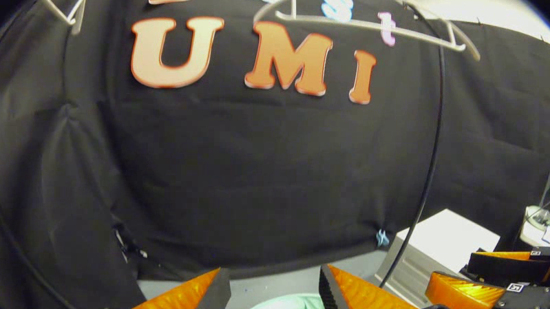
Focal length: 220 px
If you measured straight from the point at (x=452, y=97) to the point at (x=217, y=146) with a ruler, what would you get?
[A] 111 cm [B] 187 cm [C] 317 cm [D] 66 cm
[A]
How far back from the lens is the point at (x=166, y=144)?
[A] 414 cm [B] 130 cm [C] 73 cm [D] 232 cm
[C]
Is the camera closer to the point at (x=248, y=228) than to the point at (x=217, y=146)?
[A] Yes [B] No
[B]
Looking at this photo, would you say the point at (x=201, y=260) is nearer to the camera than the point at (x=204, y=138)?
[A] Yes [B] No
[B]
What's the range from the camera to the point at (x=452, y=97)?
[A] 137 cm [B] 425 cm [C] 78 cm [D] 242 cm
[C]
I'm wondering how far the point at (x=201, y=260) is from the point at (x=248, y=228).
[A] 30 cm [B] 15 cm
[A]
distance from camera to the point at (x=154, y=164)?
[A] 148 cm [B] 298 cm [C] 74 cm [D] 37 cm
[C]
